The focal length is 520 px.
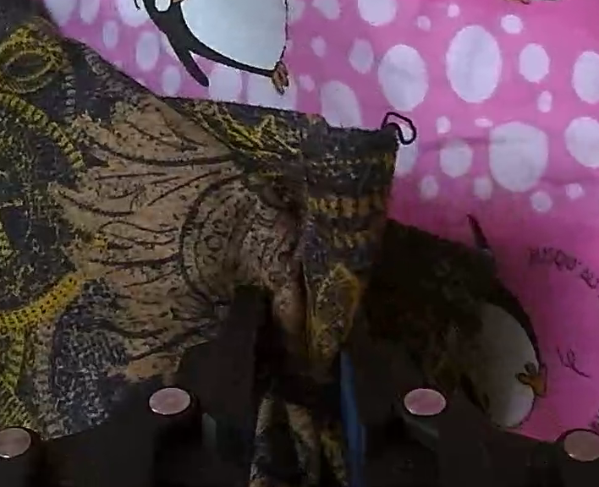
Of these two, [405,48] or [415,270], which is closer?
[415,270]

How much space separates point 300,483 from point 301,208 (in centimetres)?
5.9

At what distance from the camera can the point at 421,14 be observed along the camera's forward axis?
0.500ft

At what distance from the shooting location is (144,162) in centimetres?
12.5

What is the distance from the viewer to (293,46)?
5.79 inches

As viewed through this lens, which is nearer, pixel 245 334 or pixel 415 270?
pixel 245 334

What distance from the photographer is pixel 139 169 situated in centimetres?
12.5

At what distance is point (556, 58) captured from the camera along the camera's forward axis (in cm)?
14.0

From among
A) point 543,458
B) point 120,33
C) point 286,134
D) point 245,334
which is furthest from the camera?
point 120,33

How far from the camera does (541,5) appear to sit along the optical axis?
14.0 centimetres

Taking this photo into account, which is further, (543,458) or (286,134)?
(286,134)

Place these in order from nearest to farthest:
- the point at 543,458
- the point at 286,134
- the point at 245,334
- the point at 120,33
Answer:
1. the point at 543,458
2. the point at 245,334
3. the point at 286,134
4. the point at 120,33

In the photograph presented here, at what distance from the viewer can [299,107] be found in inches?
5.70

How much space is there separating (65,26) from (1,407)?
0.122 metres

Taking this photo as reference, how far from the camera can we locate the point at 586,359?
120 millimetres

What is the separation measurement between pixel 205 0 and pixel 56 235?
80 mm

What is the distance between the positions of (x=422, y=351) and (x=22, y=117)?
0.126 metres

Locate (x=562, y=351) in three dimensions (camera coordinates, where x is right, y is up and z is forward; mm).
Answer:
(69, -31, 124)

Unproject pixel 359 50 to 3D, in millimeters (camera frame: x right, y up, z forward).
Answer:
(19, 61, 156)

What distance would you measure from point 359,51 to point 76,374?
0.126m

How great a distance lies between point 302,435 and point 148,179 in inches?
2.80

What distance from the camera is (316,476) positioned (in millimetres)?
96

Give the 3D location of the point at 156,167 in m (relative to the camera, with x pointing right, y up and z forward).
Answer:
(-0.035, 0.018, 0.125)
